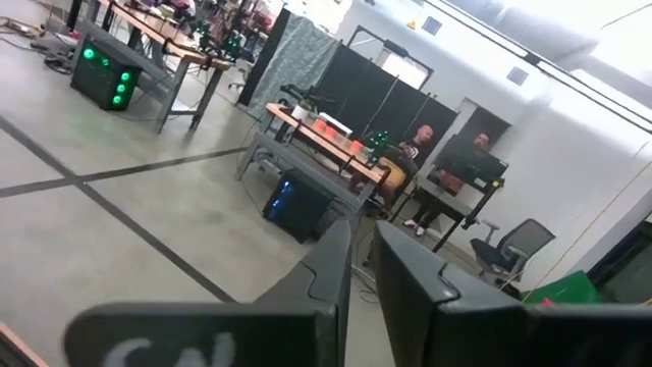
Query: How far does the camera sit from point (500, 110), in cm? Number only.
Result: 366.5
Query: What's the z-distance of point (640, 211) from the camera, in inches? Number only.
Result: 109.3
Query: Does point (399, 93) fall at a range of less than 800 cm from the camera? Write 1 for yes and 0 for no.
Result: 1
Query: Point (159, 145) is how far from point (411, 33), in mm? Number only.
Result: 3098
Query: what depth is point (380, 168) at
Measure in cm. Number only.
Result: 274.5
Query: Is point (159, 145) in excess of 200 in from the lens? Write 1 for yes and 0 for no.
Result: 0
